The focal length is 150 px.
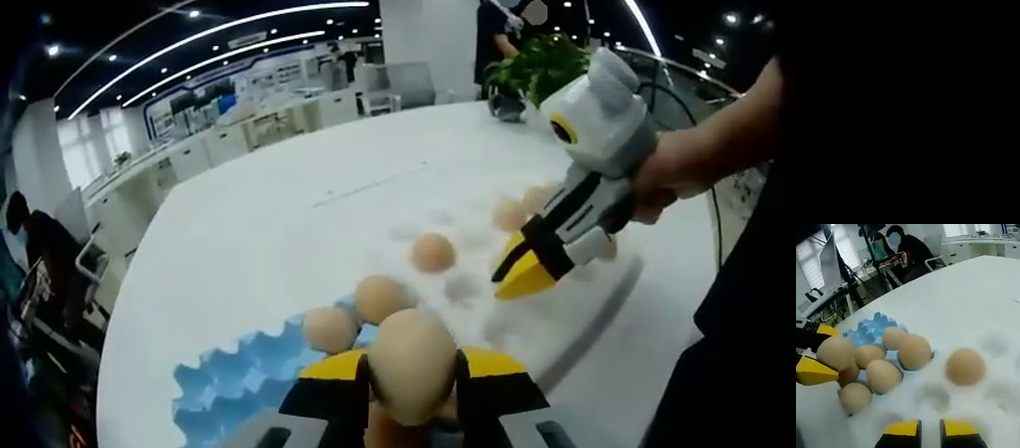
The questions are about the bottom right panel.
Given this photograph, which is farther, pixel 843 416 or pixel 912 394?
pixel 843 416

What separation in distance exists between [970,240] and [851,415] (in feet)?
11.113

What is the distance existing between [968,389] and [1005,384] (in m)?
0.038

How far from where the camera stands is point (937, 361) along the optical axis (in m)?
0.167

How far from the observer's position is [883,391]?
0.157 metres

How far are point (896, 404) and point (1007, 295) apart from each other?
359 mm

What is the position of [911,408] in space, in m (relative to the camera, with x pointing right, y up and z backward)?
(0.002, -0.071, -0.130)

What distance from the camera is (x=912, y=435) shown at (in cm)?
7.2

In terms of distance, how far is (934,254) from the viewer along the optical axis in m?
1.761

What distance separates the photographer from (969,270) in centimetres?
54.4

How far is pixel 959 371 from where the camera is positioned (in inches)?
5.20

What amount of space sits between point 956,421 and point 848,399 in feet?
0.387

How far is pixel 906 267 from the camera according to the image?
2.002 metres

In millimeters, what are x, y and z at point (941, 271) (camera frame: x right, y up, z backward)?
(149, 310, -633)

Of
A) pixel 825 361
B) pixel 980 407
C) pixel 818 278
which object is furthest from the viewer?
pixel 818 278

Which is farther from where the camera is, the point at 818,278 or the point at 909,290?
the point at 818,278

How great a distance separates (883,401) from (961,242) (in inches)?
132.12

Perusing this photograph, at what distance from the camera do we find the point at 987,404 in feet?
0.345

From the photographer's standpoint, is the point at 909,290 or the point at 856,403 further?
the point at 909,290

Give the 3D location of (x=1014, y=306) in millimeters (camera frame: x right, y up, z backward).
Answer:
(229, 74, -254)

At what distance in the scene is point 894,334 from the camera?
216mm

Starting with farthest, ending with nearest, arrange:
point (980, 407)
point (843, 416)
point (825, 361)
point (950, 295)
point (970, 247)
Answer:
point (970, 247), point (950, 295), point (843, 416), point (825, 361), point (980, 407)

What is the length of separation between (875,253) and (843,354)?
175.3 centimetres
